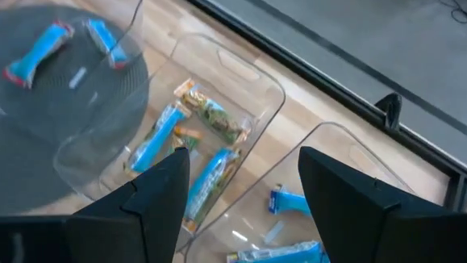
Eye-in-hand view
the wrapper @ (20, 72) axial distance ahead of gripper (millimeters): 299
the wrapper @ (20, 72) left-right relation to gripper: left
